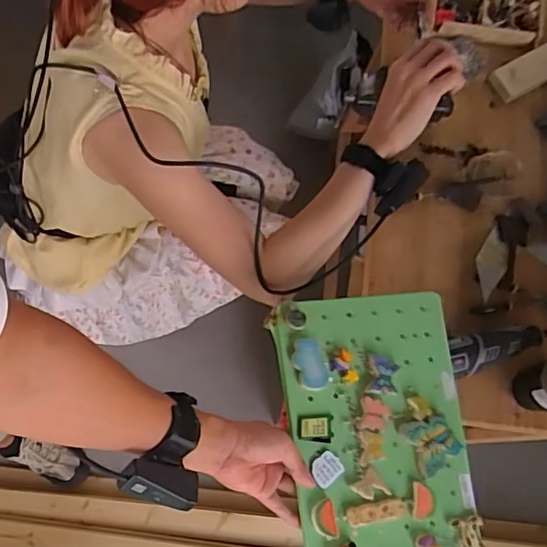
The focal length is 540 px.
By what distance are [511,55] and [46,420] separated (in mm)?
959

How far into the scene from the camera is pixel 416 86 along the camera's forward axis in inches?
28.02

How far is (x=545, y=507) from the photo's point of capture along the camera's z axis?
1413mm

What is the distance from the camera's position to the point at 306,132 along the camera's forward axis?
64.00 inches

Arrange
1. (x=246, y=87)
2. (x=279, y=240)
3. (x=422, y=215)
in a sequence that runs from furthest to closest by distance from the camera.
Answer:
(x=246, y=87), (x=422, y=215), (x=279, y=240)

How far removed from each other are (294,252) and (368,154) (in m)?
0.144

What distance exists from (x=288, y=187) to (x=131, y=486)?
0.742m

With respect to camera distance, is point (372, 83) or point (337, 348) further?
point (372, 83)

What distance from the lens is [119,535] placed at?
46.65 inches

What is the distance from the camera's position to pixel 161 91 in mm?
705

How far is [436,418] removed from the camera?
2.069 feet

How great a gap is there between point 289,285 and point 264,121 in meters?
1.045

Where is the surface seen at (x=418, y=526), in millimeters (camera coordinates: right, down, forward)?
(158, 278, 595)

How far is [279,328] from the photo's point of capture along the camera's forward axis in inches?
24.39

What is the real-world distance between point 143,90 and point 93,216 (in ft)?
0.747

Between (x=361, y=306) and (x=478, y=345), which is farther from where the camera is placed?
(x=478, y=345)

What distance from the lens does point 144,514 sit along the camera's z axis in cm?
120.9

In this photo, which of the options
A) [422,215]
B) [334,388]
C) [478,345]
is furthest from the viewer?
[422,215]

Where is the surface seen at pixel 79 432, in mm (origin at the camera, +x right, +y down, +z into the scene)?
(-149, 121, 386)

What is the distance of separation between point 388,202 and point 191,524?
905mm

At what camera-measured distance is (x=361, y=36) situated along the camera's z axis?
141.7cm

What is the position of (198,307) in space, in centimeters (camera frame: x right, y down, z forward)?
(-16.1, 7.3, 113.6)

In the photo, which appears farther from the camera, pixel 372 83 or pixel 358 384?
pixel 372 83
